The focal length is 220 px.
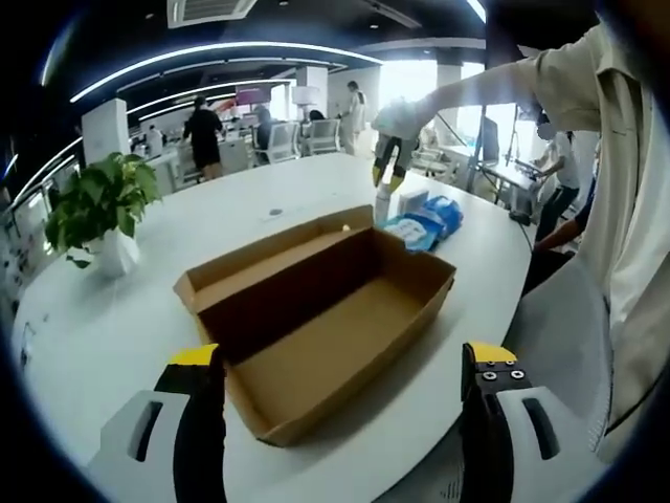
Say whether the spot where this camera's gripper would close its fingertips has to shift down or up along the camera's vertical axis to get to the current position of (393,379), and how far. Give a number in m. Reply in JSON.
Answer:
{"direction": "down", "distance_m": 0.108}

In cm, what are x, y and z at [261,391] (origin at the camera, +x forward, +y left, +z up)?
(20.9, 9.6, -16.7)

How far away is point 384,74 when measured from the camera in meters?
4.169

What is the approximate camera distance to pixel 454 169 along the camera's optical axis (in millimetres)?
2425

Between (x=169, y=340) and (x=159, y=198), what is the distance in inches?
15.95

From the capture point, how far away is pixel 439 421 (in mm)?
178

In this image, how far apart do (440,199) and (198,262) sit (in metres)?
0.605

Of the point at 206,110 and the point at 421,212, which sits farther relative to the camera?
the point at 206,110

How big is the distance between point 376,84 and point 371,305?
5.959 metres

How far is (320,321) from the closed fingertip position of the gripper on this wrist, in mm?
189

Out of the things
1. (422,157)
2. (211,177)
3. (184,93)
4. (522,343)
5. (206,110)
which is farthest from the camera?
(184,93)

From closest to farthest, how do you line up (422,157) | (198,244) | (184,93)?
(198,244) → (422,157) → (184,93)

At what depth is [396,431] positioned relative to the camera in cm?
17.6

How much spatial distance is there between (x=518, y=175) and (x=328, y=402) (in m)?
1.255

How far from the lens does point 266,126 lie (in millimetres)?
2272

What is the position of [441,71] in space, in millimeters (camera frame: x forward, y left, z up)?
(3294, -2144, 3878)

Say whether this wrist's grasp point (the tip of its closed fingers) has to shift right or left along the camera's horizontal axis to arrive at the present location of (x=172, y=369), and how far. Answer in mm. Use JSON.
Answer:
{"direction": "left", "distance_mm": 74}

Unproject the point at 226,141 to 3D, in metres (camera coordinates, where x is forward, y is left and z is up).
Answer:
(2.415, 1.561, 1.441)

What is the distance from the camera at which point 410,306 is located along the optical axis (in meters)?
0.327

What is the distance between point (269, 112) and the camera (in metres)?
2.353

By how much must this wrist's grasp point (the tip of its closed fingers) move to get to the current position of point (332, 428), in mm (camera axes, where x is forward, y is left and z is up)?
(57, 9, -142)

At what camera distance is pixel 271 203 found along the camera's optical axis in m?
0.643

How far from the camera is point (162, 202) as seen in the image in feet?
2.345

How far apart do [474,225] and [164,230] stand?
93.5 cm

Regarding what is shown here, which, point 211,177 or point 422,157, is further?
point 422,157

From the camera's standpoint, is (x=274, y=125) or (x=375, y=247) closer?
(x=375, y=247)

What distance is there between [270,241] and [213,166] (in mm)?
2606
